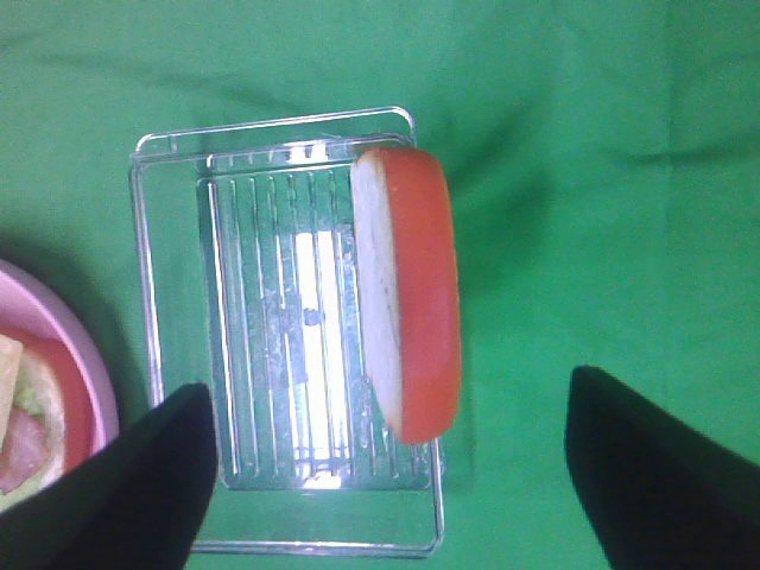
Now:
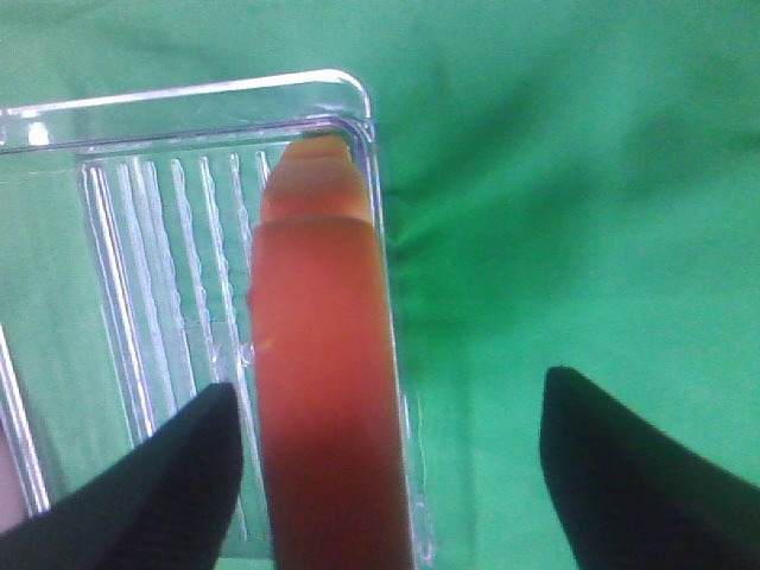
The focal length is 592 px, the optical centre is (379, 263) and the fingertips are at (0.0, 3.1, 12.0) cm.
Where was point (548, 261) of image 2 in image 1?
[520, 242]
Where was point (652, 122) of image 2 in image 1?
[582, 149]
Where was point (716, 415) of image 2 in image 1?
[637, 349]
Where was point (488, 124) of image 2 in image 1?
[481, 150]
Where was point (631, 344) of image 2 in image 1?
[578, 299]
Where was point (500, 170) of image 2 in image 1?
[488, 181]
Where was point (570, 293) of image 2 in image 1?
[536, 264]
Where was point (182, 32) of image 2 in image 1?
[280, 93]
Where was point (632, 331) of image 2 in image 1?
[578, 290]
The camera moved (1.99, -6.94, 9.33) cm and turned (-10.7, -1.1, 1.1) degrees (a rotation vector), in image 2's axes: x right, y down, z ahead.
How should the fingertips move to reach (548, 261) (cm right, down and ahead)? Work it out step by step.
Match in image 1: (520, 242)
Lens distortion: small
With the camera's turn undone = (520, 242) rotated by (10.7, 1.1, -1.1) degrees = (534, 126)
Shift in y = 126 - 261 = -135 px
Pixels from centre = 126 - 263 = -137 px
Depth = (focal length * move down - pixels from centre * move ahead) / shift = (592 * (-6.94) - (-137) * 9.33) / (-135) = (-4108.48 - (-1278.21)) / (-135) = -2830.27 / (-135) = 21.0 cm
Right of the camera = (x - centre x) * depth / focal length = (548 - 379) * 21.0 / 592 = 6.0 cm
Down from the camera = (y - centre y) * depth / focal length = (261 - 263) * 21.0 / 592 = -0.1 cm
From the fingertips = (right, down, depth) - fingertips = (6.0, -0.1, 21.0) - (0.0, 3.1, 12.0) = (6.0, -3.2, 9.0) cm
Between the fingers? no
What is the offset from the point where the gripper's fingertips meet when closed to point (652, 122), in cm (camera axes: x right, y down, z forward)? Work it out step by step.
Match in image 1: (582, 149)
Lens distortion: small
With the camera's turn undone = (582, 149) rotated by (10.7, 1.1, -1.1) degrees = (603, 23)
Shift in y = 23 - 122 = -99 px
Pixels from centre = 23 - 263 = -240 px
Depth = (focal length * move down - pixels from centre * move ahead) / shift = (592 * (-6.94) - (-240) * 9.33) / (-99) = (-4108.48 - (-2239.2)) / (-99) = -1869.28 / (-99) = 18.9 cm
Right of the camera = (x - centre x) * depth / focal length = (652 - 379) * 18.9 / 592 = 8.7 cm
Down from the camera = (y - centre y) * depth / focal length = (122 - 263) * 18.9 / 592 = -4.5 cm
From the fingertips = (right, down, depth) - fingertips = (8.7, -4.5, 18.9) - (0.0, 3.1, 12.0) = (8.7, -7.6, 6.9) cm
Between the fingers? no
